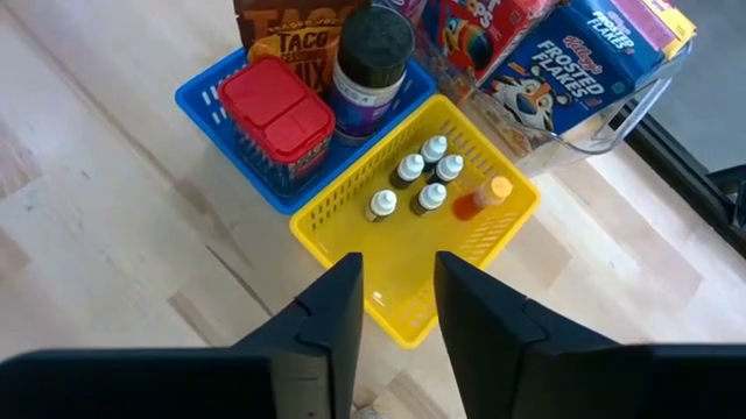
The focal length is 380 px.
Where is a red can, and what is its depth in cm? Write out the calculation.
Position in the image: (281, 115)
Edges: (241, 156), (309, 88)
Span in the image = √((309 - 241)² + (156 - 88)²) = 96 px
Actual span ≈ 6.3 cm
Distance = focal length × actual span / span in the image = 380 × 6.3 / 96 = 24.9 cm
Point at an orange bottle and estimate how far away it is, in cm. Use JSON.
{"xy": [493, 191], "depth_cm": 26.4}
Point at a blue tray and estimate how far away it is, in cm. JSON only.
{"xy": [198, 103], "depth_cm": 25.7}
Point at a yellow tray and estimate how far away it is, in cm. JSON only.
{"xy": [398, 242], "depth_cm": 30.8}
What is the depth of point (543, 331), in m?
0.062
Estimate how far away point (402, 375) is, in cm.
28.3
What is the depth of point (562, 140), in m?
0.287
